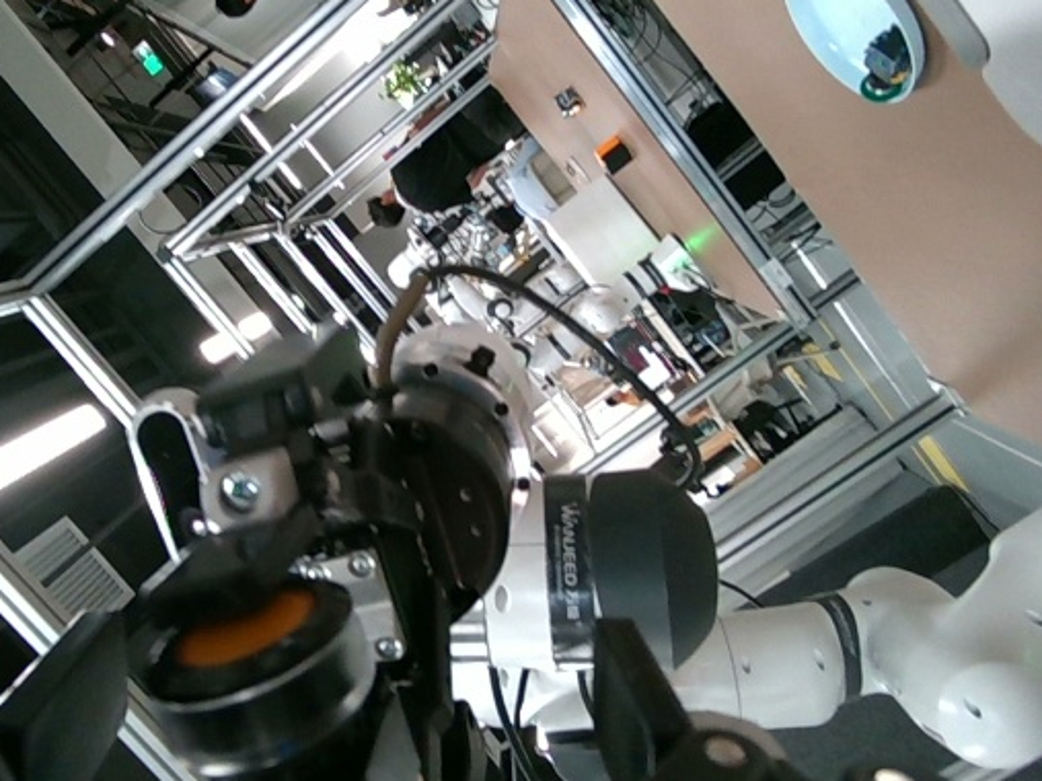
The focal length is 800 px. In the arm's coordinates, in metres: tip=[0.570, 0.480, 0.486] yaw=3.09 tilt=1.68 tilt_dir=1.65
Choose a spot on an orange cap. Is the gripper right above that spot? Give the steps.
Orange cap: pixel (245, 638)
Going straight down, the gripper lands at: (366, 634)
Error right in the image ≈ -0.008 m
Error up in the image ≈ -0.018 m
Image right, in the arm's axes = (cos(yaw), sin(yaw)) = (cos(3.09), sin(3.09)) = (-0.999, 0.052)
Image up, in the arm's axes = (-sin(yaw), cos(yaw)) = (-0.052, -0.999)
Move = error right · image right + error up · image up = -0.008 · (-0.999, 0.052) + (-0.018) · (-0.052, -0.999) = (0.009, 0.018) m
Goal = tip + move = (0.570, 0.480) + (0.009, 0.018) = (0.579, 0.498) m
Length of the move = √(0.009² + 0.018²) = 0.02012 m
Lined up (within 0.02 m)? 0.02012 ≥ 0.02, so no
